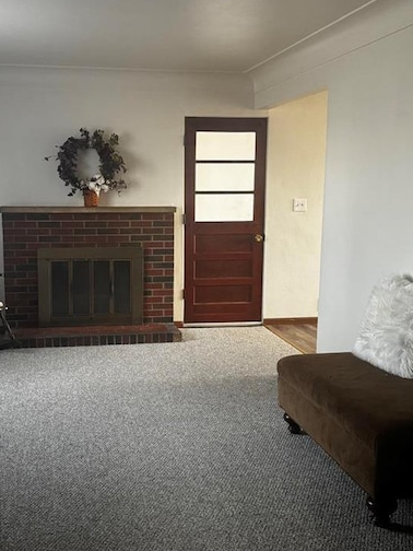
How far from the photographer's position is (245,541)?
256 centimetres

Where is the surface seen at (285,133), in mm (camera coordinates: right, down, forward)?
(760, -1371, 6231)

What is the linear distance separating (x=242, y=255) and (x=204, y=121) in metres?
1.34

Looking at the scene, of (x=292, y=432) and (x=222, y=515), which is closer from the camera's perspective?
(x=222, y=515)

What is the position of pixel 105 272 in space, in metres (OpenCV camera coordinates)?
(-0.96, -0.03, 5.95)

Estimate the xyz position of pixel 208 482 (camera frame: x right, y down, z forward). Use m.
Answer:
(0.01, 1.00, 3.05)

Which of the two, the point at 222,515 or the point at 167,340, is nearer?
the point at 222,515

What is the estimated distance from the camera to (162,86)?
19.7ft

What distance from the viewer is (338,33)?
14.1 feet

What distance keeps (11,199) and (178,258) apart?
1.70 metres

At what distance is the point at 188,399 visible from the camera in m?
4.21

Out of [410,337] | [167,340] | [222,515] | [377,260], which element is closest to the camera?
[222,515]

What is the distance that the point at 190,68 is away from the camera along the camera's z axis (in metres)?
5.81

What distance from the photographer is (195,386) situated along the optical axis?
4486mm

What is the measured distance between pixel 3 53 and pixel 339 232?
2.97 m

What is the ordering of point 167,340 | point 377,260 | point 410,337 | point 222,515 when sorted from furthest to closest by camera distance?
point 167,340 → point 377,260 → point 410,337 → point 222,515

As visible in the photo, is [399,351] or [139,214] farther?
[139,214]

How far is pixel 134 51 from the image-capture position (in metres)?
4.97

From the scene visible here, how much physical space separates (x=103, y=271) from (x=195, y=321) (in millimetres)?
1069

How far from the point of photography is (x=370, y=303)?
12.1ft

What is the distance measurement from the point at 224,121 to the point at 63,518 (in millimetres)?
4365

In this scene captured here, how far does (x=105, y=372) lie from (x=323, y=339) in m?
1.66

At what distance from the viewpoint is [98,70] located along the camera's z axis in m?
5.83
